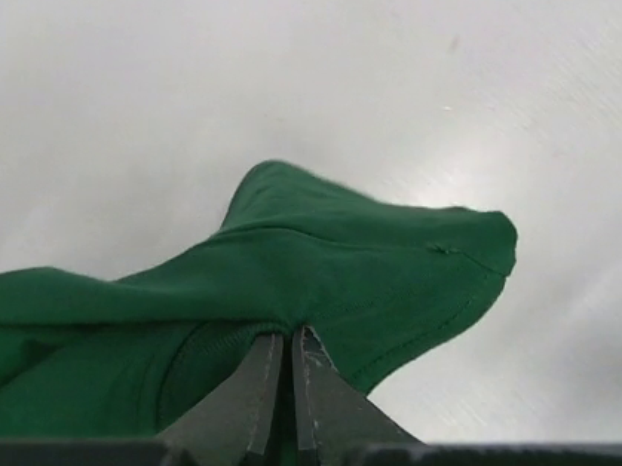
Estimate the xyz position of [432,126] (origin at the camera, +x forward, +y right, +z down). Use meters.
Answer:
(0.419, 0.086, -0.074)

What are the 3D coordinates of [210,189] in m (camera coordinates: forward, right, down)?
(0.421, -0.073, -0.031)

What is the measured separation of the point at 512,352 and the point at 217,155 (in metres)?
0.25

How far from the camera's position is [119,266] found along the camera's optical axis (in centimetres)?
41.7

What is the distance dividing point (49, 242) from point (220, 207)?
0.421 feet

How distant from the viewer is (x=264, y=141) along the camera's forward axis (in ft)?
1.39

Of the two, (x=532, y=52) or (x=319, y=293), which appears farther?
(x=532, y=52)

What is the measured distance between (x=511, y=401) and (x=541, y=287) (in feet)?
0.27

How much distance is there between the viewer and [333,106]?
424 mm

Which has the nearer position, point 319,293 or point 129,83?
point 319,293

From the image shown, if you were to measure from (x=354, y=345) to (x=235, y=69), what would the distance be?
31.9 centimetres

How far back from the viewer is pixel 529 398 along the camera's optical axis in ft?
1.32

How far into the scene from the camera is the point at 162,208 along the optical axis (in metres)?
0.42

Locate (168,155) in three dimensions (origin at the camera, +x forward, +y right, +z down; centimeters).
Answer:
(42.3, -10.3, -5.6)

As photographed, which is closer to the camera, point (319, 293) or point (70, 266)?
point (319, 293)

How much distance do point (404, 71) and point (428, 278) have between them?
0.29m

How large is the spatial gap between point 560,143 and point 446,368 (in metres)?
0.18

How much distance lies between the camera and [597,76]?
41.7 centimetres

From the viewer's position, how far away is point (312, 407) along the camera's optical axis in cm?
8.9

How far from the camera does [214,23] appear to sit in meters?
0.43

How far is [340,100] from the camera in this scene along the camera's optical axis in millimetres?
424
